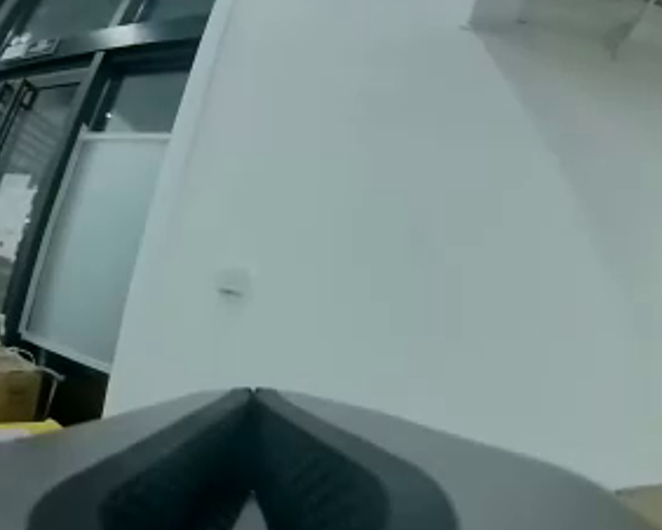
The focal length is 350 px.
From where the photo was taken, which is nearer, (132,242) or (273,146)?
(273,146)

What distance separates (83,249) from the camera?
5.072 ft

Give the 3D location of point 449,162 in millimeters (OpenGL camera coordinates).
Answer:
(399, 328, -1140)

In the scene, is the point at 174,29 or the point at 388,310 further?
the point at 174,29

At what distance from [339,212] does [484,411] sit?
743 millimetres

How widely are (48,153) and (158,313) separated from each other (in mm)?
1540

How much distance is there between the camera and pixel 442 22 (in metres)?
1.25

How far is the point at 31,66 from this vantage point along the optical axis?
1.77 meters

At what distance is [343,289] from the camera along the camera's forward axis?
3.592ft

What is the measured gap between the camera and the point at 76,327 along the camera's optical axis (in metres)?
1.47

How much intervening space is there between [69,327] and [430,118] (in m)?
1.88

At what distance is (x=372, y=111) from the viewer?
1194 mm

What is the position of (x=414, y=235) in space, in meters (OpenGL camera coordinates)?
(0.260, 0.088, -1.107)

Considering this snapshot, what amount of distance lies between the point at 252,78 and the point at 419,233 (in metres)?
0.88

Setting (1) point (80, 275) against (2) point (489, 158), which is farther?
(1) point (80, 275)

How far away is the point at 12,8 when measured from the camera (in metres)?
1.99

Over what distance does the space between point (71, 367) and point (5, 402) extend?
16.81 inches

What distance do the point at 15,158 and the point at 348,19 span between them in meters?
2.28

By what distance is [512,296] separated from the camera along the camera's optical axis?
3.455 feet

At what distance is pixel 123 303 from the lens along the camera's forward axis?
1476 millimetres

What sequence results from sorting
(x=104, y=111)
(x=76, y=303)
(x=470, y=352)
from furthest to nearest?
(x=104, y=111) > (x=76, y=303) > (x=470, y=352)

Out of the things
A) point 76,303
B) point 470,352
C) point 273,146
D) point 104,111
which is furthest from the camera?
point 104,111

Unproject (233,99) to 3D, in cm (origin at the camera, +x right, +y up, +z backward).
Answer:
(-37.0, 65.4, -125.7)
